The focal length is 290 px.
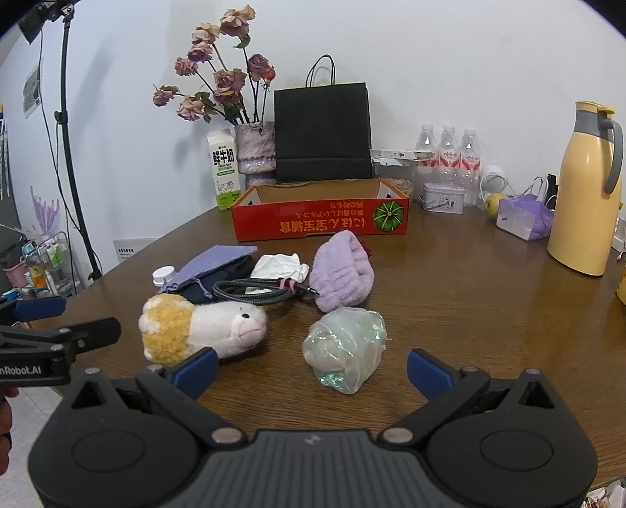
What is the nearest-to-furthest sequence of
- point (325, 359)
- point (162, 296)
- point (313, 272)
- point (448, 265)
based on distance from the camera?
point (325, 359)
point (162, 296)
point (313, 272)
point (448, 265)

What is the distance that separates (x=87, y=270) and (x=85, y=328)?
5.928 feet

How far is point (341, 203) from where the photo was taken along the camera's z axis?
0.500 m

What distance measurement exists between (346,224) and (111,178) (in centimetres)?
118.8

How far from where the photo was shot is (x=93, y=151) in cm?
99.6

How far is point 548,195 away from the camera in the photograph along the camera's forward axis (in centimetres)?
61.4

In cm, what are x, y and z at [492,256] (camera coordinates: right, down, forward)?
(30.9, -4.3, 43.4)

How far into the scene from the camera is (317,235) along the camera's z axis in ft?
1.764

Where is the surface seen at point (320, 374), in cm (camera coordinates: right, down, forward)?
(0.5, 7.6, 23.0)

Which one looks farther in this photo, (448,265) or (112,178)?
(112,178)

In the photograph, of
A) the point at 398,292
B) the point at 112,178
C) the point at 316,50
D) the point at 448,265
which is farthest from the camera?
the point at 112,178

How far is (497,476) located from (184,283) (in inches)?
13.64

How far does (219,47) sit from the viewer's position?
687 millimetres

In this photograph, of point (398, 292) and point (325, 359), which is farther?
point (398, 292)

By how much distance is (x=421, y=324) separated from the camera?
0.296 meters

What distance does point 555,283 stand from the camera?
0.343m

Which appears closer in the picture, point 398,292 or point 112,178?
point 398,292

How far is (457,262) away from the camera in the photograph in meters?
0.419

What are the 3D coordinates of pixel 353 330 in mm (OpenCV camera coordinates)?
(29, 36, 212)

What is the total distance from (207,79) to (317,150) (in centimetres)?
50.4

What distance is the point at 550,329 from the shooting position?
25.8 cm

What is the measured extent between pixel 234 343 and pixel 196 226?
52.3 cm

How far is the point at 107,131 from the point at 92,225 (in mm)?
542
